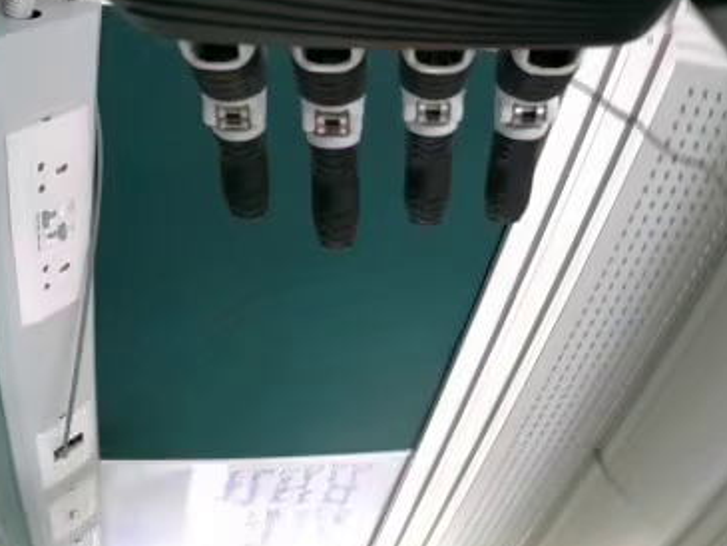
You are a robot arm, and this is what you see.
What kind of surface is the handwriting at the bottom of the photo on? Reply as JSON with the keys "item", "relation" and "surface". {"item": "handwriting", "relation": "on", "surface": "white surface"}
nearer the camera? the surface at (706, 429) or the surface at (218, 393)
Format: JSON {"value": "surface at (218, 393)"}
What shape is the white power socket panel on the left? Answer in one word. rectangular
depth of the white board at (291, 513)
(Unit: centimeters) Roughly is fine. Format: JSON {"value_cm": 109}
What is the long, thin grey object running down the left side of the photo? a cable
the depth at the surface at (238, 289) in centimeters? Roughly is fine. Format: JSON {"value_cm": 76}
